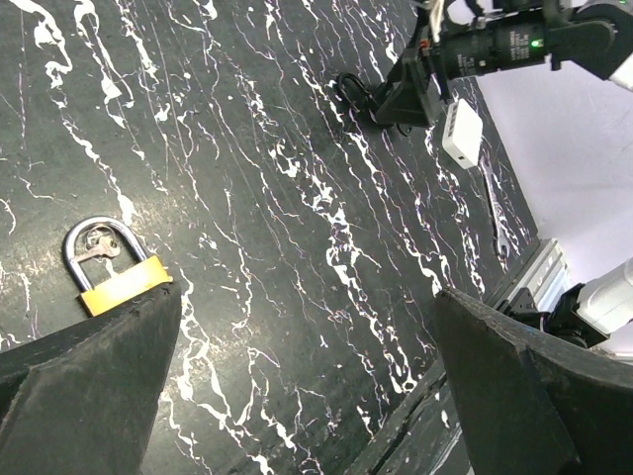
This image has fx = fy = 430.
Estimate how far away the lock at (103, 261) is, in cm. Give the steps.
True size ≈ 5.6 cm
Opposite edges: (73, 276), (141, 244)
Apparent size = √((141 − 73)² + (276 − 244)²) = 75 px
Depth = focal length × true size ÷ apparent size = 430 × 5.6 ÷ 75 = 32.1 cm
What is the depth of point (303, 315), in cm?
46.1
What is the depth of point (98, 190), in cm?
35.5
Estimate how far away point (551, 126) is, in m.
0.799
